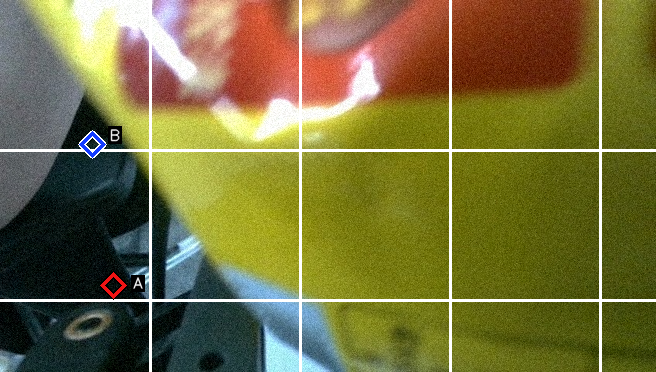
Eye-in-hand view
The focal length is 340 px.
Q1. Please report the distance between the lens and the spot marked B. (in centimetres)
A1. In this image, the depth of the spot marked B is roughly 27.3 cm.

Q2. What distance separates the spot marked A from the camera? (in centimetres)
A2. The z-distance from the camera to the spot marked A is 30.0 cm.

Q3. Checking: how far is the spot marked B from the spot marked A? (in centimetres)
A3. Measured in 3D, the distance from the spot marked B to the spot marked A is 12.6 cm.

